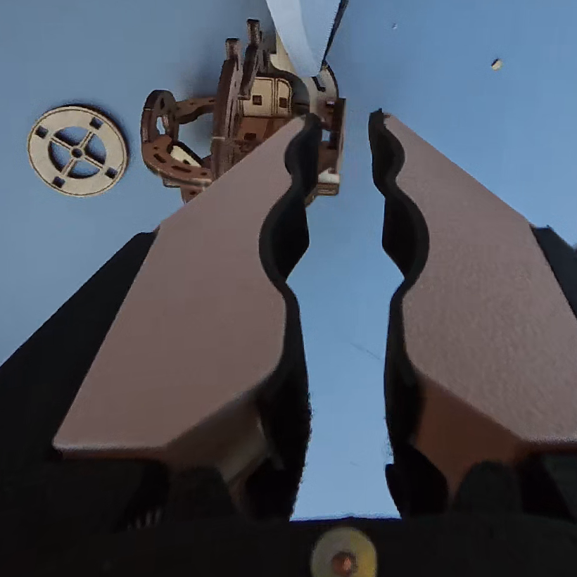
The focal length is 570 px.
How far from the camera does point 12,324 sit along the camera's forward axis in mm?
219

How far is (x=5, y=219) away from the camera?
19.8 centimetres

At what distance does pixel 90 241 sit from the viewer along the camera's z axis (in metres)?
0.202

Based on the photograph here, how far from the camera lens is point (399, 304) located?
8.3cm

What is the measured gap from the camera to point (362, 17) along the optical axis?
16.3 cm

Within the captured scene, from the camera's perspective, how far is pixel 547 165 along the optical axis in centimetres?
18.9

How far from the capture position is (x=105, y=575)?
0.058 metres
